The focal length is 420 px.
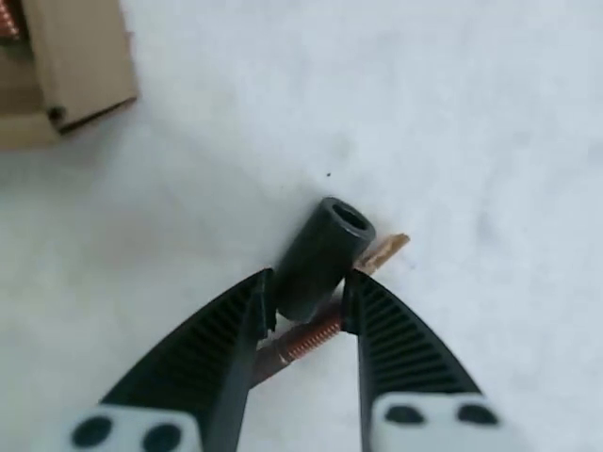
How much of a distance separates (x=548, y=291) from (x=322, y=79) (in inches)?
3.77

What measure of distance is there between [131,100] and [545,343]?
0.148m

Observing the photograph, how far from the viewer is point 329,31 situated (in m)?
0.103

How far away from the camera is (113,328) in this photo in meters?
0.147

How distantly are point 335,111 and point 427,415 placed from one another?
7.5 cm

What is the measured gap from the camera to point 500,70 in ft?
0.346

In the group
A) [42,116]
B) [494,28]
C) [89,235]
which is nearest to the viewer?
[42,116]

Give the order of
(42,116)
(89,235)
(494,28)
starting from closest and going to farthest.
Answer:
(42,116) → (494,28) → (89,235)

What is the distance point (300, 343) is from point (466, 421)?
0.074 metres

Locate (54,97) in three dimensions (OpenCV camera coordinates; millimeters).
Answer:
(-44, -22, 74)

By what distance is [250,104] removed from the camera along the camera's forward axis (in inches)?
4.39

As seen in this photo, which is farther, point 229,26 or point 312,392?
point 312,392

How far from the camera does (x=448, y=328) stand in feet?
0.465

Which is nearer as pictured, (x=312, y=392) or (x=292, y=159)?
(x=292, y=159)

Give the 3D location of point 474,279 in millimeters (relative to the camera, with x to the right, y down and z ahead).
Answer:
(52, 17, 133)

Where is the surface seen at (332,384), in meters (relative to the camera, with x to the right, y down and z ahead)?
(0.009, 0.058, 0.155)

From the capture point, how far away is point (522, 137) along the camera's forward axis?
113 mm

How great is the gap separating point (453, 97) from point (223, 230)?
7.4cm

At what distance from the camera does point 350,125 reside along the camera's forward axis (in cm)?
11.3

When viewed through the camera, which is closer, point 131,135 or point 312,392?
point 131,135

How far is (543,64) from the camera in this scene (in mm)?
105

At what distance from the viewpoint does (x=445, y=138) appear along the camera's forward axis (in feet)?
0.373

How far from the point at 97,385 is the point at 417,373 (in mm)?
128
